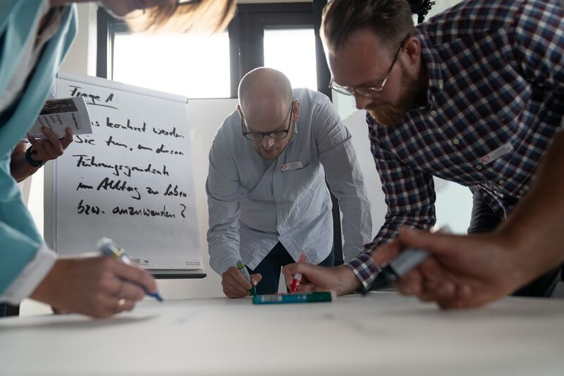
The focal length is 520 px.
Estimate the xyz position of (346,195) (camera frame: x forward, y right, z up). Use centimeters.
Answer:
(194, 24, -3)

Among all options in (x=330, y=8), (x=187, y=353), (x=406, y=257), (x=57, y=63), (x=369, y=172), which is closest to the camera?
(x=187, y=353)

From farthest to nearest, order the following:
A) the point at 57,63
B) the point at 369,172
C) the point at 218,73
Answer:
the point at 218,73 > the point at 369,172 > the point at 57,63

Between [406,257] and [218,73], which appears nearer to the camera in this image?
[406,257]

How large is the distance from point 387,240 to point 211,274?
68.2 inches

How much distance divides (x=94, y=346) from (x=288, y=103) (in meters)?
1.54

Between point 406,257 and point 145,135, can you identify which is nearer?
point 406,257

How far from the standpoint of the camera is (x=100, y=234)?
2047 mm

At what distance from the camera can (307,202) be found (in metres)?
2.13

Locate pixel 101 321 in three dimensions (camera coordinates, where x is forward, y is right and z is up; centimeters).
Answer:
(72, -25, -19)

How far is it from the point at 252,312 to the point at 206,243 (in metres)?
2.16

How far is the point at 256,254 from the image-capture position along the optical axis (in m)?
2.08

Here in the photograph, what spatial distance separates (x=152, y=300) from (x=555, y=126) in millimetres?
1126

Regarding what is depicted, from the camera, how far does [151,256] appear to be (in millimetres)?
2117

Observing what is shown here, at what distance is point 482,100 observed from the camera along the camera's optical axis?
125 cm

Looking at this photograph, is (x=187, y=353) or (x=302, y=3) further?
(x=302, y=3)

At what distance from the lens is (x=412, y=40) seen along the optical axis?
4.23ft

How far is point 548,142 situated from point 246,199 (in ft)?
3.99

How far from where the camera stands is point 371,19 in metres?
1.31

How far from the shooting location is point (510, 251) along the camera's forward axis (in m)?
0.61

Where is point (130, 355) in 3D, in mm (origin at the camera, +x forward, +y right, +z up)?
(425, -125, -137)

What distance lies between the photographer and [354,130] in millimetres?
2689

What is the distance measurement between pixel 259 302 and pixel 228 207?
978 mm
